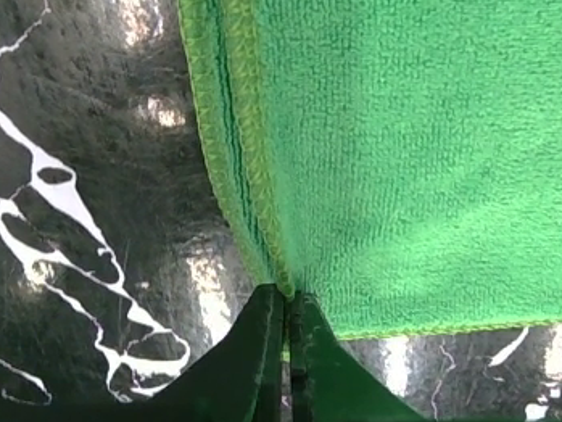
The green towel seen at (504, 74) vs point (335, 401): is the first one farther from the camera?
Yes
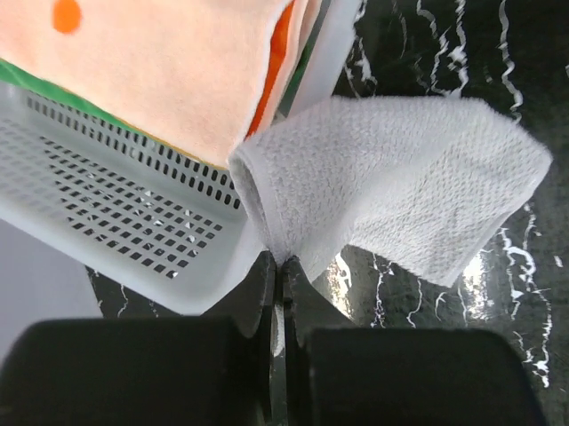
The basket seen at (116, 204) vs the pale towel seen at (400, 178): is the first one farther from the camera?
Yes
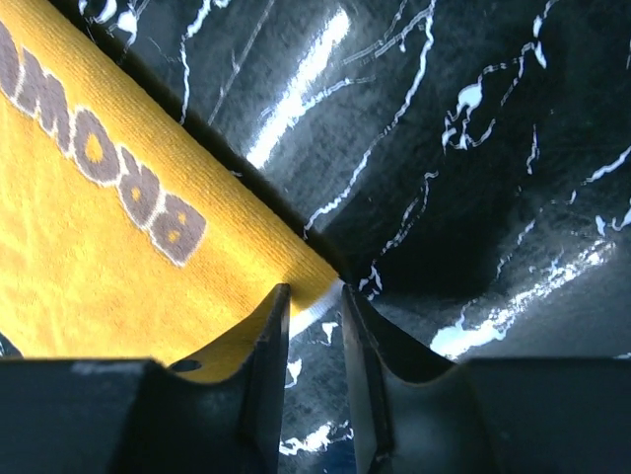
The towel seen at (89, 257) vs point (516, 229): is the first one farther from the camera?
Yes
